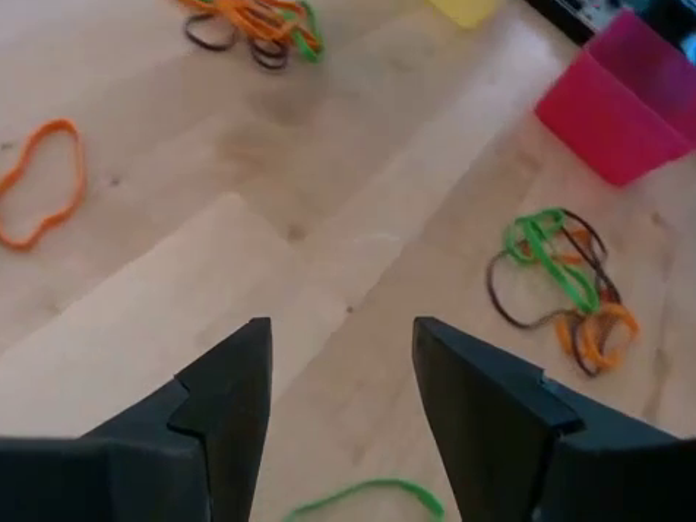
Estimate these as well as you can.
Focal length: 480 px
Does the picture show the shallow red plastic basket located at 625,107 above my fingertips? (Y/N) Y.
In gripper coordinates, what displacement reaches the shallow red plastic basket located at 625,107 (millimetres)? Right 262 mm, up 45 mm and forward 319 mm.
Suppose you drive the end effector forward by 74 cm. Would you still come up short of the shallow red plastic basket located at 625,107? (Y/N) N.
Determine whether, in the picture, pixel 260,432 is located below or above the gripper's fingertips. Below.
